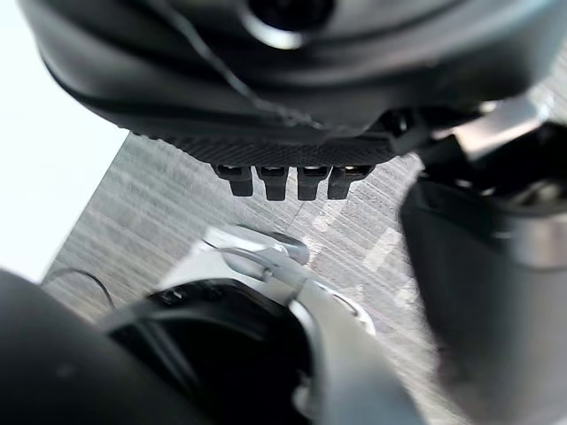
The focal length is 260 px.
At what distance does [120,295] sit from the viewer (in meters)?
0.627

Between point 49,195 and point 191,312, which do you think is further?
point 49,195

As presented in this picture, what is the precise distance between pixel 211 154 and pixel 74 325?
0.051 metres

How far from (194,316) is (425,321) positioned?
0.200 feet

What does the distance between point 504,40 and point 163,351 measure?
3.51 inches

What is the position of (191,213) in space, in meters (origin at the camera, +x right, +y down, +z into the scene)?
(-0.246, -0.034, 0.620)

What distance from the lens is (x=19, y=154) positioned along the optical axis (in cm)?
37.8

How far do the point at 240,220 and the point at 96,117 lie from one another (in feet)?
1.105

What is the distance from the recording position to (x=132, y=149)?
23.24 inches

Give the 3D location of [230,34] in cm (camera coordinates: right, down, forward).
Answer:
(-0.9, -2.8, 3.7)

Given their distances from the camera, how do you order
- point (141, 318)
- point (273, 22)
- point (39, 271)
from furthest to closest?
1. point (39, 271)
2. point (141, 318)
3. point (273, 22)

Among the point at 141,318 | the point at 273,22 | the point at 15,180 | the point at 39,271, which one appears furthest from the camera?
the point at 39,271

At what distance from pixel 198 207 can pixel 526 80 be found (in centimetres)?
63.7

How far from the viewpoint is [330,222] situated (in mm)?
647

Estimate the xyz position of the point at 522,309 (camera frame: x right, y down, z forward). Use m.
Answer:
(0.041, 0.014, 0.047)

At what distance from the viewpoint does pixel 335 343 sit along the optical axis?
0.070m

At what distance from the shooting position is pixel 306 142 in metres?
0.058

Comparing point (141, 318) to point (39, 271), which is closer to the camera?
point (141, 318)

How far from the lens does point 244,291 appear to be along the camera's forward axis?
8.1 cm

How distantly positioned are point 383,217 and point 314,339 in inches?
24.61

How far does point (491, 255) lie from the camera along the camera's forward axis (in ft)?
0.157

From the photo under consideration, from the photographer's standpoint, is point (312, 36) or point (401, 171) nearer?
point (312, 36)

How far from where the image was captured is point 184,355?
72 mm
